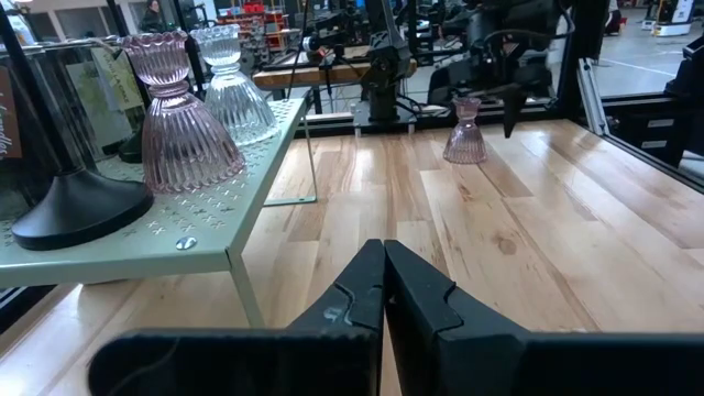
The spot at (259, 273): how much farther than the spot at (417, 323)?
The spot at (259, 273) is farther from the camera than the spot at (417, 323) by 296 mm.

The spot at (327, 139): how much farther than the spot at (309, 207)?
The spot at (327, 139) is farther from the camera than the spot at (309, 207) by 251 mm.

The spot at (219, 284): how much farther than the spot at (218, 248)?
The spot at (219, 284) is farther from the camera than the spot at (218, 248) by 177 mm.

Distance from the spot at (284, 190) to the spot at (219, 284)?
In the real scene, the spot at (219, 284) and the spot at (284, 190) are separated by 204 mm, point to point.

